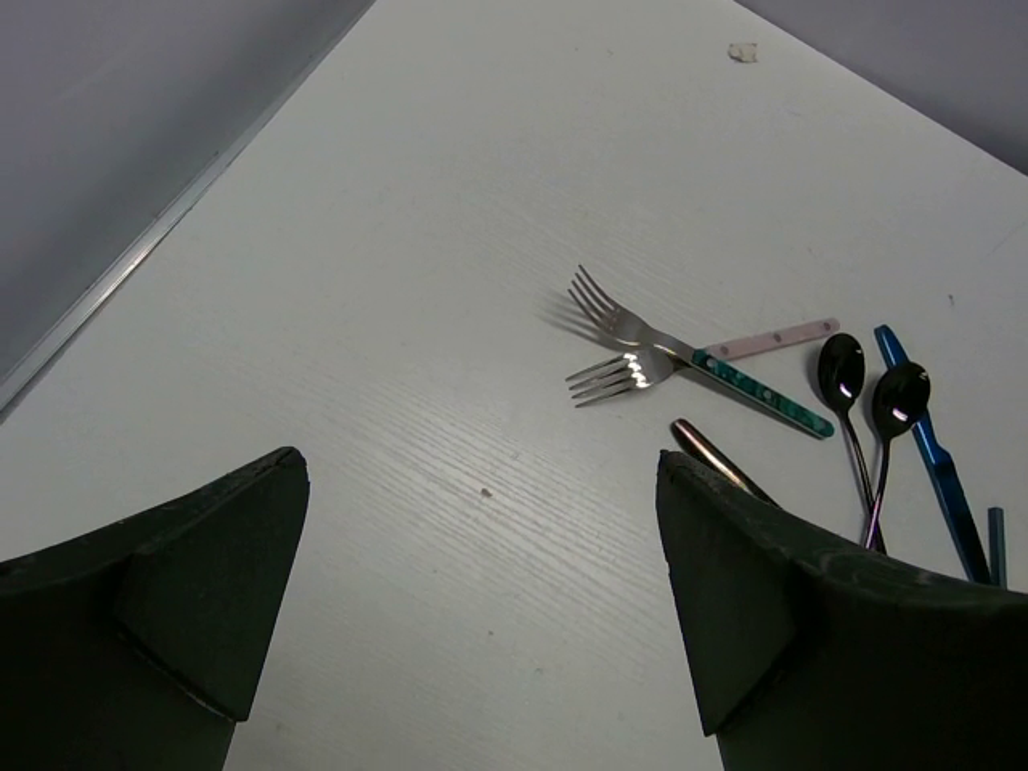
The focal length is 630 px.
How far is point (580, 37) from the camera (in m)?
0.502
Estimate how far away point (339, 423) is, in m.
0.376
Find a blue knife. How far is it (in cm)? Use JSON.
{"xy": [948, 485], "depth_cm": 43.9}
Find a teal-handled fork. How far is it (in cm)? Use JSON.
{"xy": [601, 309], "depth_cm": 42.5}
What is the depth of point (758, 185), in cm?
49.1
